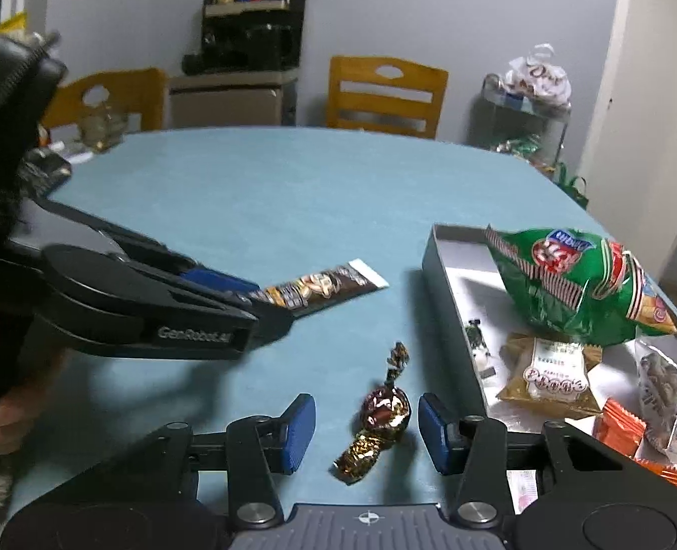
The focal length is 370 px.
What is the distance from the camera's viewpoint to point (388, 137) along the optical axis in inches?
25.47

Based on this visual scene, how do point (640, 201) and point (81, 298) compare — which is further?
point (640, 201)

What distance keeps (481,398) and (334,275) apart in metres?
0.137

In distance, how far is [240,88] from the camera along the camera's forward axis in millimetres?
1098

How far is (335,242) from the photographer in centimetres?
30.9

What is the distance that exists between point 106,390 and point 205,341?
0.101 meters

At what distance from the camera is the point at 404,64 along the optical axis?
119.8 cm

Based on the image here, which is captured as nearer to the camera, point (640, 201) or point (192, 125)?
point (192, 125)

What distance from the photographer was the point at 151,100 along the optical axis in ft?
2.173

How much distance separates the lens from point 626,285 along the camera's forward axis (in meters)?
0.181

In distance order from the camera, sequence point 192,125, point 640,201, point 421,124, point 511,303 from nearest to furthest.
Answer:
point 511,303 < point 192,125 < point 421,124 < point 640,201

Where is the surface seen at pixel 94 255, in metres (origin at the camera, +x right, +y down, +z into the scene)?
(-0.088, -0.009, 0.113)

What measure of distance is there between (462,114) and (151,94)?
1213 mm

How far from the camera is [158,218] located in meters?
0.339

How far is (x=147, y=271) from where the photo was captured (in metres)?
0.130

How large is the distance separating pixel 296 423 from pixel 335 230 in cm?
24.0

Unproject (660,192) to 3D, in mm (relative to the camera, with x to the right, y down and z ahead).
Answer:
(1879, -560, 1565)

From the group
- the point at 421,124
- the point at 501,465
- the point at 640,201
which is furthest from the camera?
the point at 640,201

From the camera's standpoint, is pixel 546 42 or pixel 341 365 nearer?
pixel 341 365

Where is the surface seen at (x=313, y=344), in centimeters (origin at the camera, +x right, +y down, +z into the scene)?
(-1.4, 3.9, 21.1)

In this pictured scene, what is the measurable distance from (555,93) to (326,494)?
1.435m

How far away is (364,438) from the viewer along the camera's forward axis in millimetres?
149

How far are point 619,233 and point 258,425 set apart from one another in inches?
93.12
